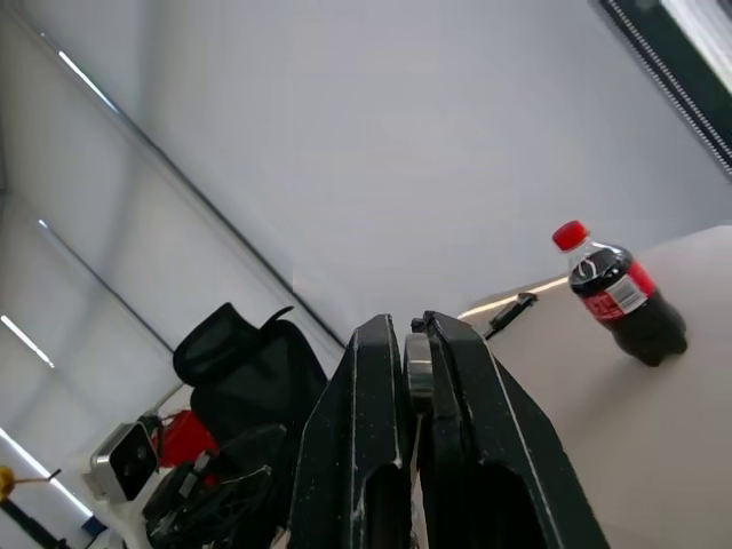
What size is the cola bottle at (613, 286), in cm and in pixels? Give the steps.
Actual size: about 14.7 cm
Edge pixels: (565, 225), (668, 354)
Size in the image = sqrt((668 - 565)^2 + (354 - 225)^2) = 165 px
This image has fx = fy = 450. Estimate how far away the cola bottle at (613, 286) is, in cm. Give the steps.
Distance from the camera = focal length * actual size / size in the image = 450 * 14.7 / 165 = 40.1 cm
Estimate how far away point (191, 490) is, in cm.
30.5
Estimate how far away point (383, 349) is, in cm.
7.8
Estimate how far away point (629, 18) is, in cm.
63.4
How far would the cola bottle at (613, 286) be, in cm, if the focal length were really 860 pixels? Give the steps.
Distance from the camera = focal length * actual size / size in the image = 860 * 14.7 / 165 = 76.6 cm
